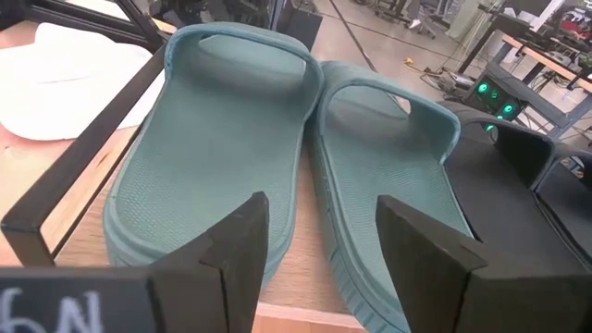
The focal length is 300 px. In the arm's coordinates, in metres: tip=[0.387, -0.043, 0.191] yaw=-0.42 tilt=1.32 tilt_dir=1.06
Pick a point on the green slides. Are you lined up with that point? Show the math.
Green slides: pixel (277, 158)
Going straight down, the gripper lands at: (281, 293)
Gap right in the picture ≈ -0.013 m
Gap up in the picture ≈ 0.069 m
Picture right, in the arm's axes = (cos(yaw), sin(yaw)) = (cos(-0.42), sin(-0.42)) = (0.913, -0.408)
Picture up, in the arm's axes = (-sin(yaw), cos(yaw)) = (0.408, 0.913)
Move = gap right · picture right + gap up · picture up = -0.013 · (0.913, -0.408) + 0.069 · (0.408, 0.913) = (0.016, 0.068) m
Goal = tip + move = (0.387, -0.043) + (0.016, 0.068) = (0.403, 0.025) m
Length of the move = √(0.016² + 0.068²) = 0.070 m
Lined up (within 0.02 m)? 0.070 ≥ 0.02, so no
